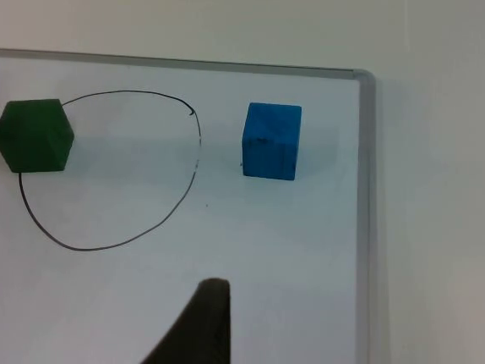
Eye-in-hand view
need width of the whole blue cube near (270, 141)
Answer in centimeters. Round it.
Close to 5 cm.
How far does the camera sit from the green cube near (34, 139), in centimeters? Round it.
Close to 46 cm.
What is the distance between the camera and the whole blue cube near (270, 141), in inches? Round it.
It's 17 in away.
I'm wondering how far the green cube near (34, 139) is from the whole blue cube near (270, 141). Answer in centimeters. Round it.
That's roughly 21 cm.
